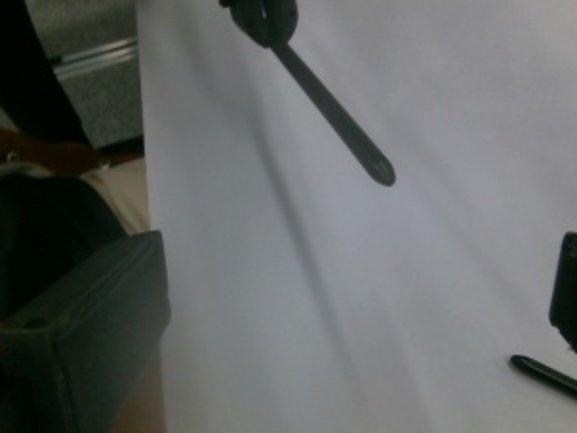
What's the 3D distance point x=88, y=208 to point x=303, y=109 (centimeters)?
roughly 20.8 cm
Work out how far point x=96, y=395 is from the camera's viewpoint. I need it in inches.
It's roughly 2.6 in from the lens.
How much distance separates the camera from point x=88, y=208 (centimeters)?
The camera is 35.4 cm from point x=88, y=208.
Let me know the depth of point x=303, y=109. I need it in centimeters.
The depth is 25.8 cm.
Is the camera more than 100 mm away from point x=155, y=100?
yes
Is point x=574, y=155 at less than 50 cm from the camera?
yes
